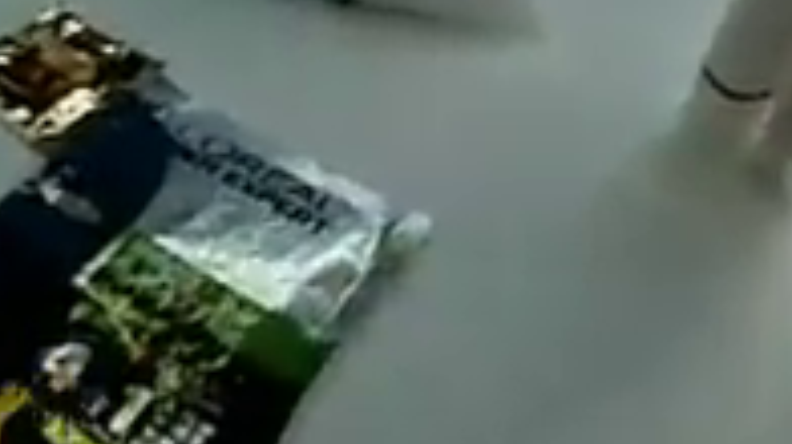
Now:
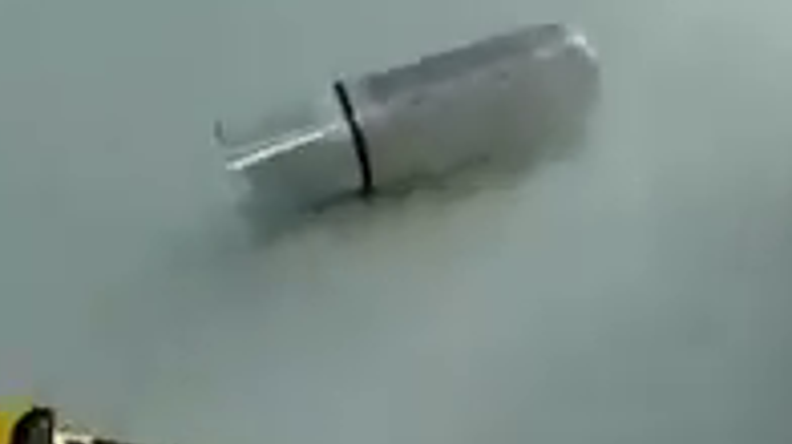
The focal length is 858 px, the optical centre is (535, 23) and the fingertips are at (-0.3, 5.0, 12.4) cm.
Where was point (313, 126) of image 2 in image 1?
out of view
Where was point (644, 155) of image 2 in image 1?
[549, 63]
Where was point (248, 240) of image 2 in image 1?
out of view
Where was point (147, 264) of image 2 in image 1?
out of view
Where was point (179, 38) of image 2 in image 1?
out of view
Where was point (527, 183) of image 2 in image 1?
[460, 44]
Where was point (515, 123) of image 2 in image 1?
[466, 4]
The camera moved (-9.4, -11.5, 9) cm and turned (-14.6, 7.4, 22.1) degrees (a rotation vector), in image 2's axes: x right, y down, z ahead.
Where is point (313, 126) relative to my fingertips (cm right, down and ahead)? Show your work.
Match in image 1: out of view, so can't triangulate
Depth by eye: about 25.1 cm
Right of the camera: about -6.7 cm
Down from the camera: about 3.1 cm
Offset = (right, down, depth) - fingertips = (-6.7, 3.1, 25.1) - (-0.3, 5.0, 12.4) = (-6.4, -1.9, 12.7) cm
Is that point where the fingertips would close? no
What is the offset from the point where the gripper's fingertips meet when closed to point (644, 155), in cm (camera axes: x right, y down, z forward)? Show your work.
Match in image 1: (549, 63)
Lens distortion: small
With the camera's turn undone = (549, 63) rotated by (14.6, -7.4, -22.1) degrees = (411, -140)
Parallax in y = -140 - 155 = -295 px
Pixels from centre = -140 - 23 = -163 px
Depth = (focal length * move down - pixels from centre * move ahead) / parallax = (858 * (-11.5) - (-163) * 9) / (-295) = (-9867 - (-1467)) / (-295) = -8400 / (-295) = 28.5 cm
Right of the camera = (x - centre x) * depth / focal length = (644 - 535) * 28.5 / 858 = 3.6 cm
Down from the camera = (y - centre y) * depth / focal length = (155 - 23) * 28.5 / 858 = 4.4 cm
Offset = (right, down, depth) - fingertips = (3.6, 4.4, 28.5) - (-0.3, 5.0, 12.4) = (3.9, -0.6, 16.1) cm
Is that point where the fingertips would close? no
